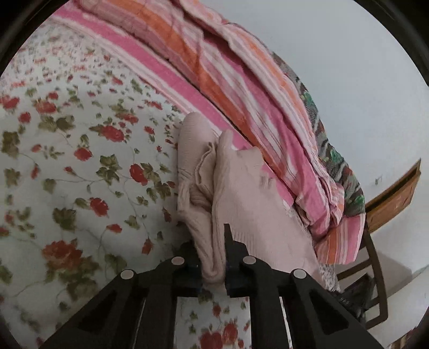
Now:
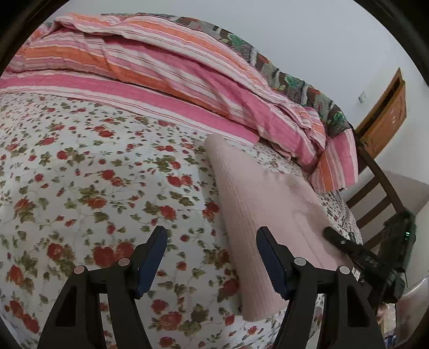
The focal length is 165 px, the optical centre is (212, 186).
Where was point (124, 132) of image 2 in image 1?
hidden
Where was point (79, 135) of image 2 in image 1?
[159, 149]
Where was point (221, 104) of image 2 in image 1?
[281, 163]
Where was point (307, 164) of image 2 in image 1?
[317, 234]
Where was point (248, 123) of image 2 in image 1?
[293, 187]
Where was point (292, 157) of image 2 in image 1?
[309, 225]
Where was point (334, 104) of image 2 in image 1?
[359, 187]
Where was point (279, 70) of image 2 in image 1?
[328, 141]
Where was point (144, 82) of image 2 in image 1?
[223, 105]
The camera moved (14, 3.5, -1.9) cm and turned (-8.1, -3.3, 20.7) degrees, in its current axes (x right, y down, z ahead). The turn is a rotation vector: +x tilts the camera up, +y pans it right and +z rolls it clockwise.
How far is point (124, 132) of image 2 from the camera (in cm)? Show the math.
Same point in image 1: hidden, so can't triangulate
Depth by eye ≈ 24.3 cm
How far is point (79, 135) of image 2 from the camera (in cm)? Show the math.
Same point in image 1: (159, 149)
Lens distortion: too large to triangulate
Depth by eye ≈ 18.1 cm
